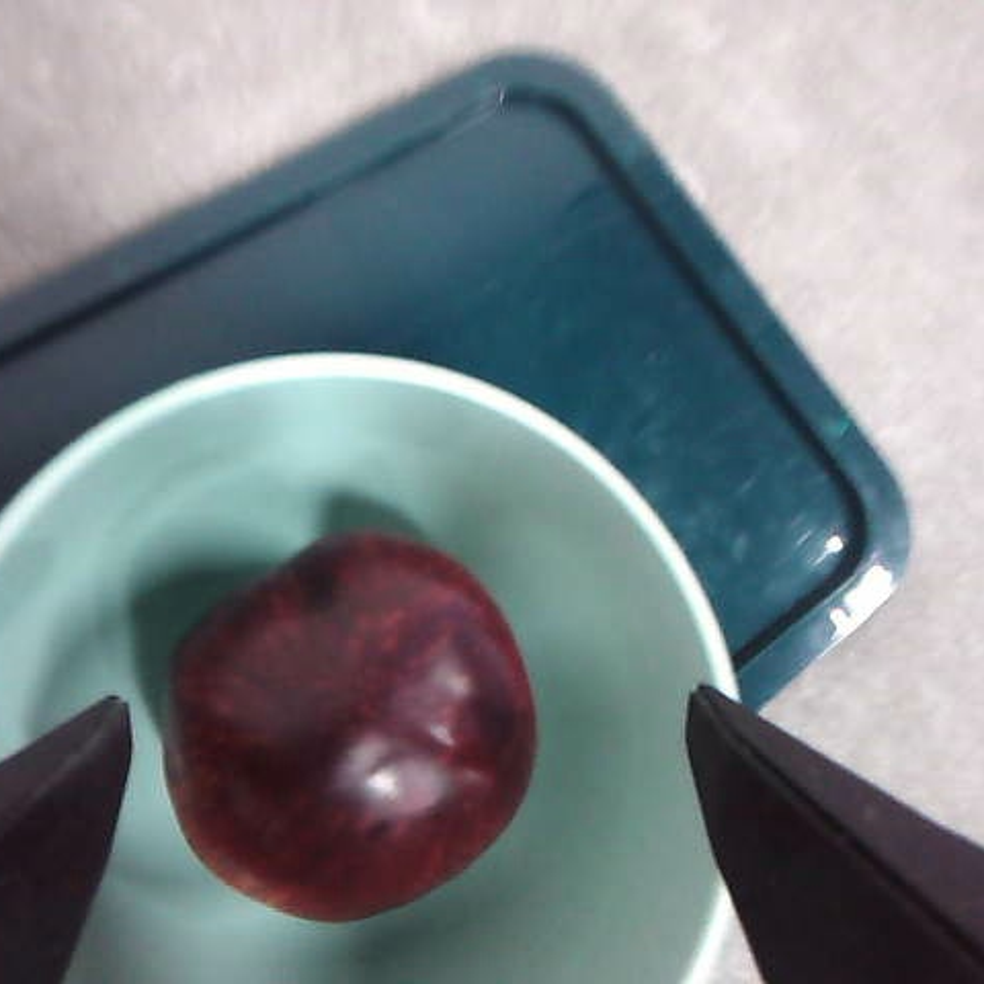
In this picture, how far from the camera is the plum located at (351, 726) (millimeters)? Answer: It's roughly 137 mm from the lens.
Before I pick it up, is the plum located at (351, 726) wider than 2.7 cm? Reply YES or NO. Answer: YES
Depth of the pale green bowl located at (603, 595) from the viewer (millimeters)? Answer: Around 165 mm.
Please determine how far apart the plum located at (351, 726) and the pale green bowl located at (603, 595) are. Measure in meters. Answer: Just about 0.054 m.
